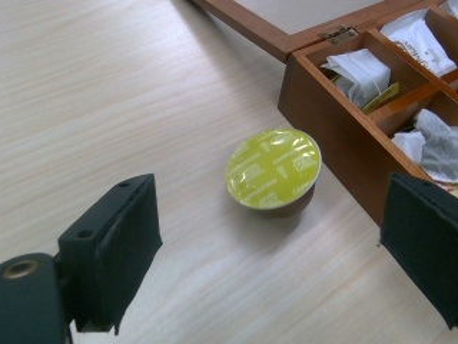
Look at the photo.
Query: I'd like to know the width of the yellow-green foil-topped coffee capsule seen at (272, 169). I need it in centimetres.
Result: Just about 5.0 centimetres.
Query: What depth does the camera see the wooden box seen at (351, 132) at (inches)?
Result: 7.0 inches or so.
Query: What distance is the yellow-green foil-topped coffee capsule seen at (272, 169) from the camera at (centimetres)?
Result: It's roughly 16.7 centimetres from the lens.
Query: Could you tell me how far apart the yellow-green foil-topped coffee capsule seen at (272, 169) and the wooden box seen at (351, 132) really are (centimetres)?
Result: Best guess: 5.1 centimetres.
